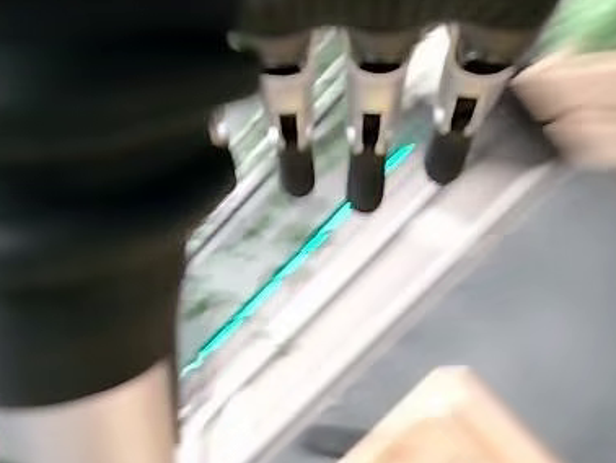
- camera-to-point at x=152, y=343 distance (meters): 0.068
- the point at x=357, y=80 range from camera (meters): 0.136
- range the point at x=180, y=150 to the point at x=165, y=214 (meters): 0.008
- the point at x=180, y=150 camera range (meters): 0.064
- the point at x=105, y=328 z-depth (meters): 0.063
